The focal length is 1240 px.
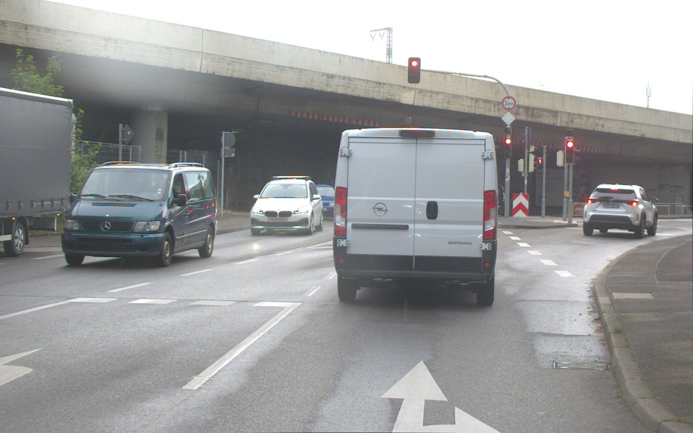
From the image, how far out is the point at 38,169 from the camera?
80.6ft

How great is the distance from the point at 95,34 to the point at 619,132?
3461cm

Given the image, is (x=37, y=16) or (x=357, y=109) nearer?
(x=37, y=16)

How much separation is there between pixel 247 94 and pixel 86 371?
145 ft

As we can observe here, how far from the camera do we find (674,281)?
19479 millimetres

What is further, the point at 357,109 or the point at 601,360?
the point at 357,109

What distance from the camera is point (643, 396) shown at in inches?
358

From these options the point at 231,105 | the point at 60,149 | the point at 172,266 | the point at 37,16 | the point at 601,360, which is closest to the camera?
the point at 601,360

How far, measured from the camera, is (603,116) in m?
68.3

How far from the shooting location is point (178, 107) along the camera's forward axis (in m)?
52.6

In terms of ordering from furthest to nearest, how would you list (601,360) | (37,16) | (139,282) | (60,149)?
(37,16), (60,149), (139,282), (601,360)

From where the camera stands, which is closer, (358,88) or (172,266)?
(172,266)

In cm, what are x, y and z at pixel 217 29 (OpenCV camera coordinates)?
(-507, -728, 4949)

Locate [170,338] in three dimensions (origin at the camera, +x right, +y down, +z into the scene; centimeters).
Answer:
(-174, 126, 1242)

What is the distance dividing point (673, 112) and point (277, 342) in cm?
6476

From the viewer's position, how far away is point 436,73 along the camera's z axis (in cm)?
5866

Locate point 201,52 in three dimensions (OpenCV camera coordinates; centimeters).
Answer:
(-565, -628, 4884)

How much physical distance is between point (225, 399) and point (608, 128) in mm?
62028

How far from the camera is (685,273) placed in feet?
68.8

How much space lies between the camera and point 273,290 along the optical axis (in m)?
18.0

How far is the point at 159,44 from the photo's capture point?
1870 inches

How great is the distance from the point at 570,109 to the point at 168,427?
60.0 meters

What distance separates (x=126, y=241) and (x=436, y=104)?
126 ft
